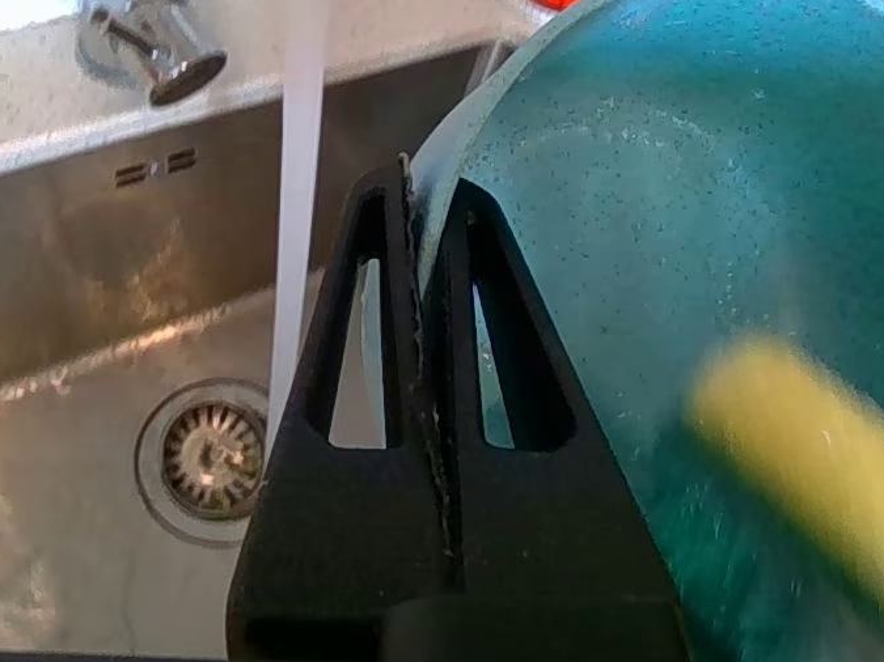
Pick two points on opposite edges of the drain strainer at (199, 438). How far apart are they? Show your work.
Physical span ≈ 10.8 cm
Endpoints: (197, 541), (201, 383)
Span in pixels = √((201 - 197)² + (541 - 383)²) = 158 px
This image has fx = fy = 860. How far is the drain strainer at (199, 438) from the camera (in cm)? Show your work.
Distance = focal length · physical span / span in pixels = 860 · 10.8 / 158 = 58.8 cm
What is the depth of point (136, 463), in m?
0.566
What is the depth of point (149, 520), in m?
0.546
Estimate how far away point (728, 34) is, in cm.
15.6
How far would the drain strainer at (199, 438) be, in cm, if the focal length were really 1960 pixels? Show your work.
Distance = focal length · physical span / span in pixels = 1960 · 10.8 / 158 = 134.0 cm
